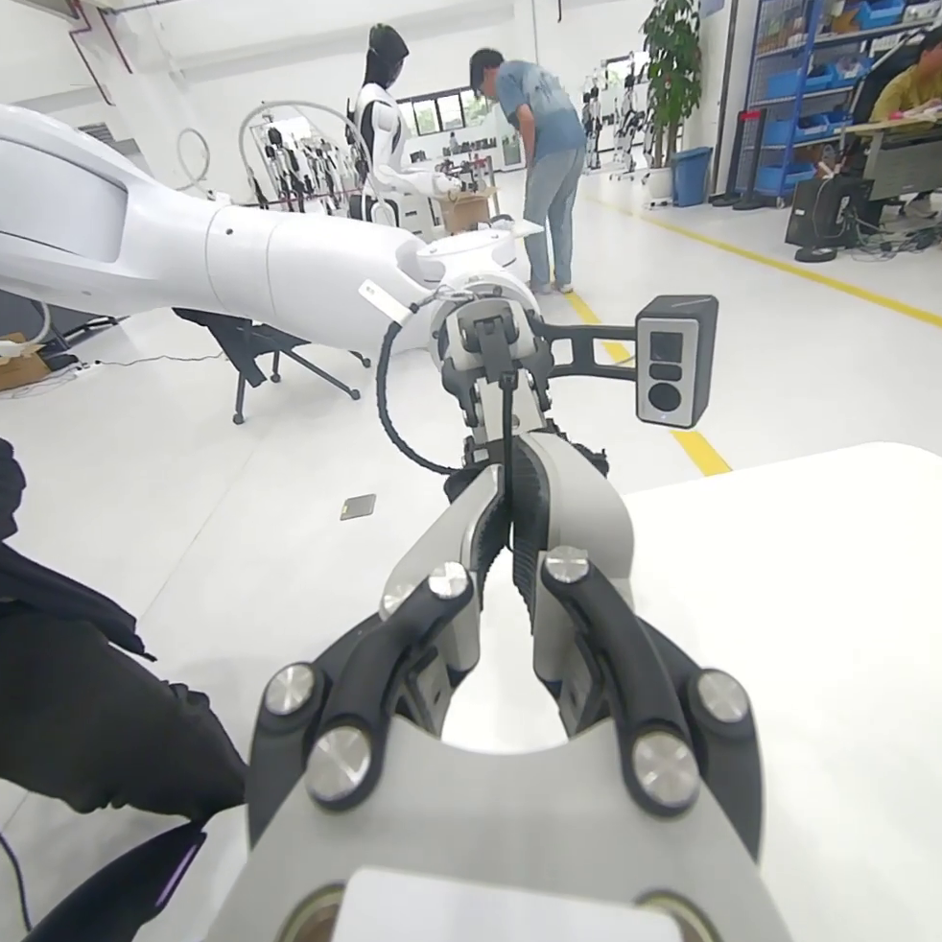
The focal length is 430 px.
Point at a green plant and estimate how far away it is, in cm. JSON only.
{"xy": [671, 29], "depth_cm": 391.9}
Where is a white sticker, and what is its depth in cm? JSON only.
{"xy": [412, 936], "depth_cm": 4.3}
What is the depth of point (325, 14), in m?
4.937
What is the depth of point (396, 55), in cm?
208.2
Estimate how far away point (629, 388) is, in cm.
198.6
